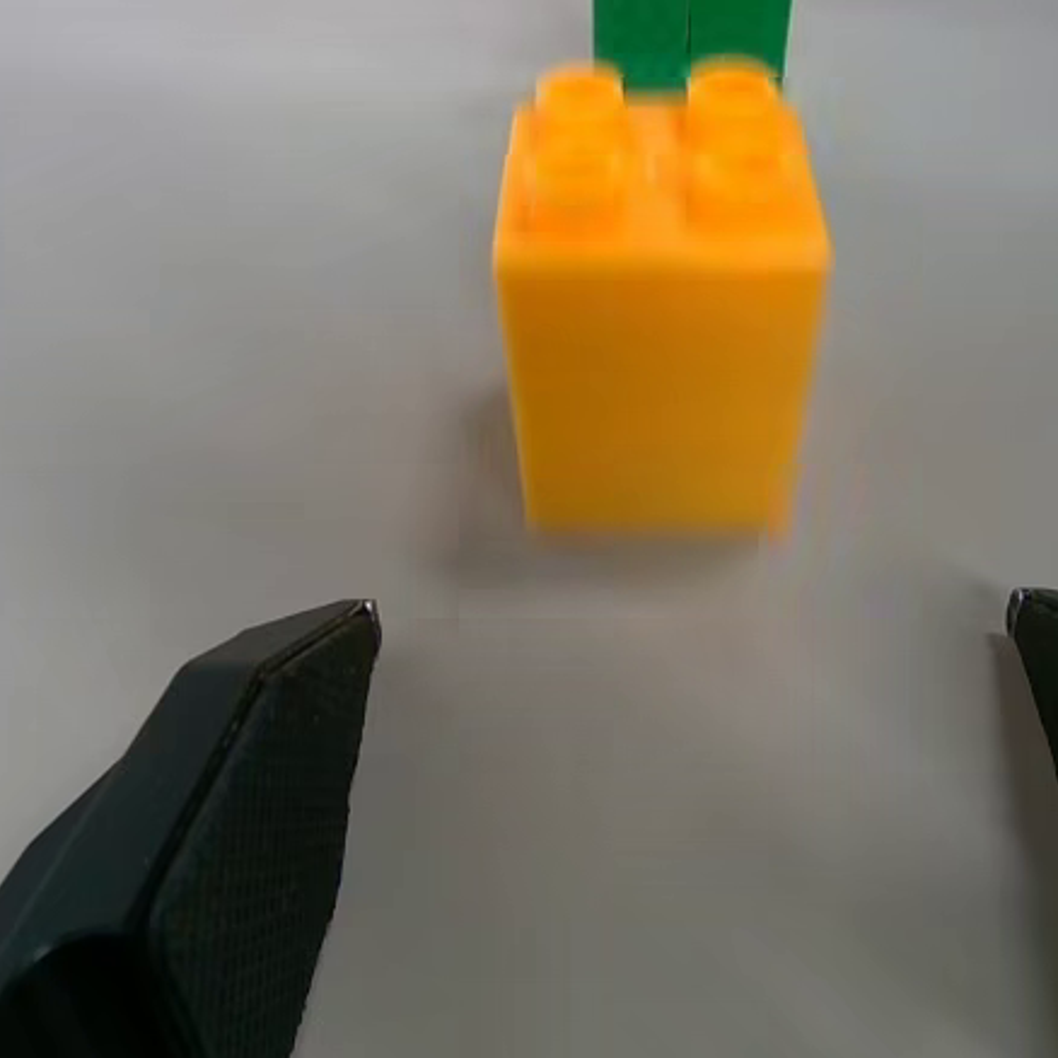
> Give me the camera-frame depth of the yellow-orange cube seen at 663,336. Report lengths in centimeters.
9.4
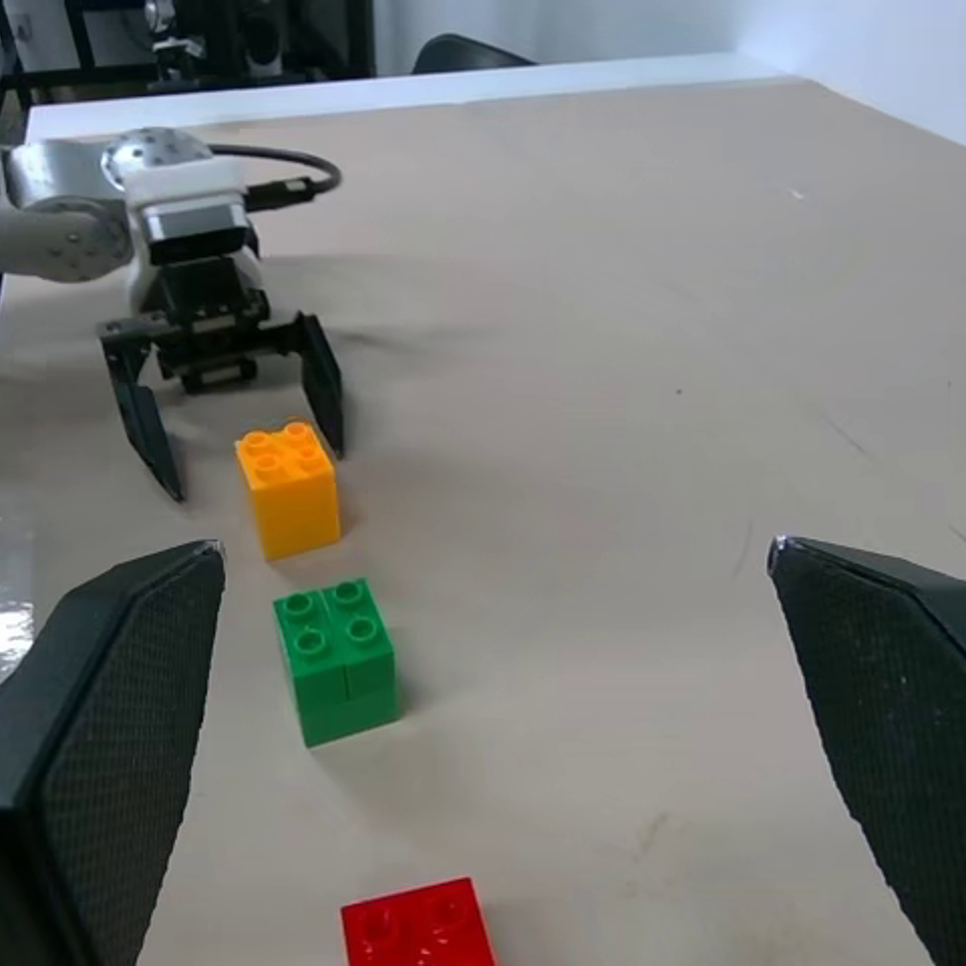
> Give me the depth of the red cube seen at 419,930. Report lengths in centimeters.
16.9
